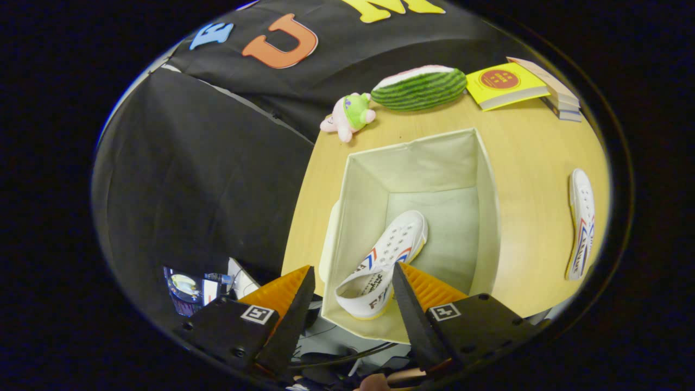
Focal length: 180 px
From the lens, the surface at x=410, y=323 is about 80 millimetres away.
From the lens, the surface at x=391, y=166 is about 287 millimetres away.
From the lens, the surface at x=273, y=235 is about 932 millimetres away.
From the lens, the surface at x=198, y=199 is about 634 millimetres away.
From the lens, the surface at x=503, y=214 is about 241 millimetres away.
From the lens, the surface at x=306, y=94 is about 680 millimetres away.
